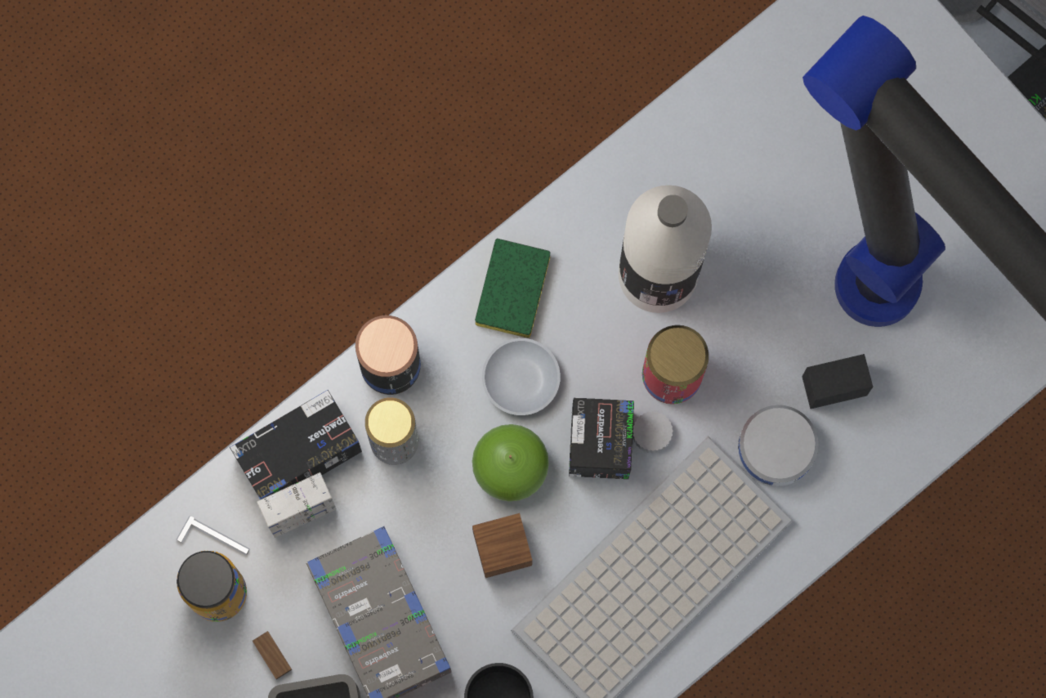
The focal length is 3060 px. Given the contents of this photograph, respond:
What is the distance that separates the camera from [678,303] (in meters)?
3.343

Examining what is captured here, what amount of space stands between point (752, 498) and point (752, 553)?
2.37 inches

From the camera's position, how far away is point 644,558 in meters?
3.303

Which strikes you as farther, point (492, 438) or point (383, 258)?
point (383, 258)

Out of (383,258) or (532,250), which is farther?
(383,258)

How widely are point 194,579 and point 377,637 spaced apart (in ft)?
0.683

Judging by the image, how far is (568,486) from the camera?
3331mm

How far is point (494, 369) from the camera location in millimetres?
3347

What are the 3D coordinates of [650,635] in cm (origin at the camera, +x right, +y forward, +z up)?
(13.7, 328.8, -30.7)

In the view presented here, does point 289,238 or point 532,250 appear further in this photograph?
point 289,238

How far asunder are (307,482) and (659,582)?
0.395m

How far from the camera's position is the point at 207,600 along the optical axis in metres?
3.173

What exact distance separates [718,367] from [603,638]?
0.325 metres

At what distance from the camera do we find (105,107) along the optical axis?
4334 millimetres

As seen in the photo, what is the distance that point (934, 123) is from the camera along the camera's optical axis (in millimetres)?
2787

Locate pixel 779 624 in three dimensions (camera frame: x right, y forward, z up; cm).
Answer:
(35.1, 420.4, -37.8)

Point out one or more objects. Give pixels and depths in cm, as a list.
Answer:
- block (272, 655): 328.4 cm
- box (601, 438): 326.9 cm

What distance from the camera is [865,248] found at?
3184 millimetres
